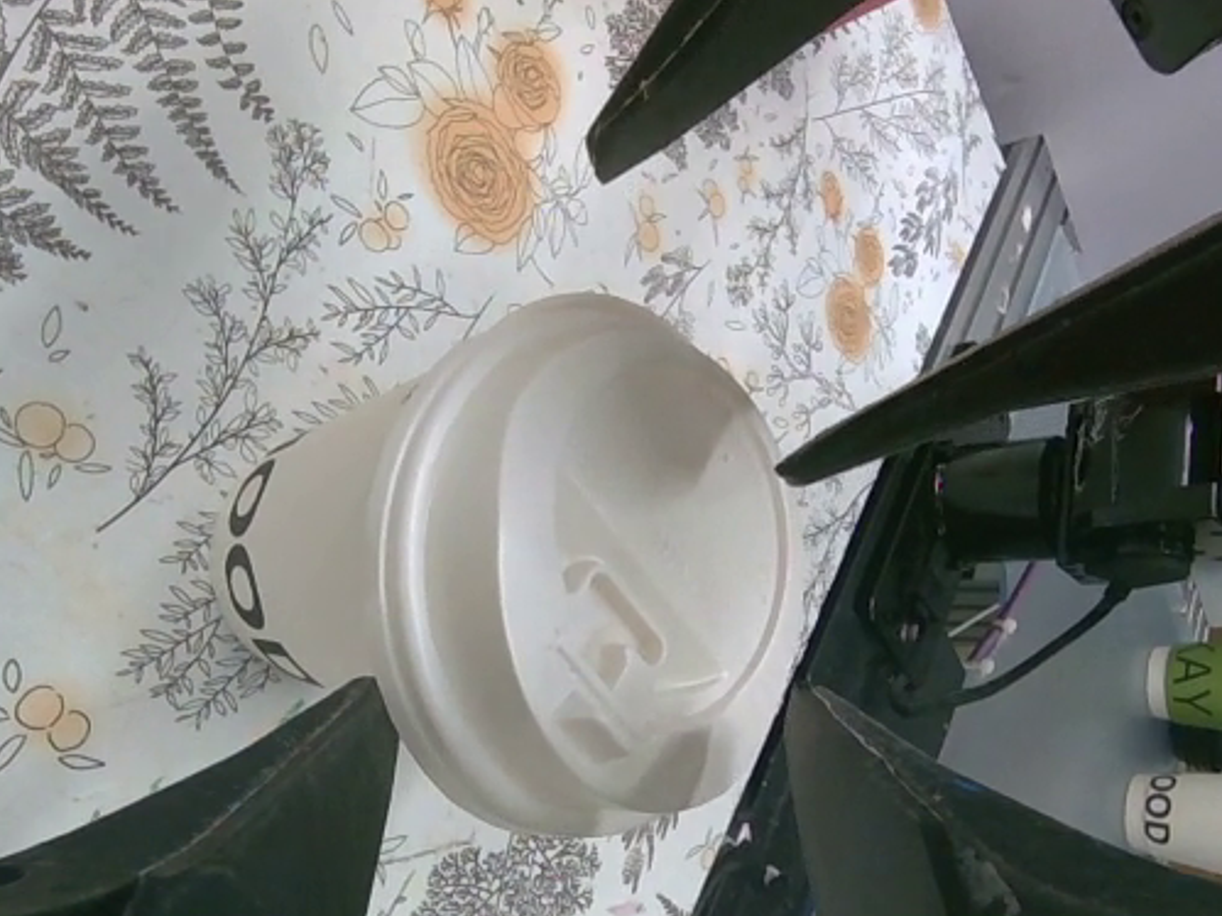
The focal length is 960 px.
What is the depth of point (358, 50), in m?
0.264
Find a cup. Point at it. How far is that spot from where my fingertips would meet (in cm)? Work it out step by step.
Where the fingertips would meet: pixel (591, 705), depth ≈ 14.9 cm
Cup: pixel (539, 537), depth ≈ 14.2 cm
Ahead = object depth − fingertip depth = 14.2 − 14.9 = -0.7 cm
Right of the fingertips ≈ -0.8 cm
Down from the fingertips ≈ -2.6 cm
Total distance = √(ahead² + right² + down²) = √((-0.7)² + (-0.8)² + (-2.6)²) = 2.8 cm
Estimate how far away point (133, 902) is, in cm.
6.8
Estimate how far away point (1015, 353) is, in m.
0.118
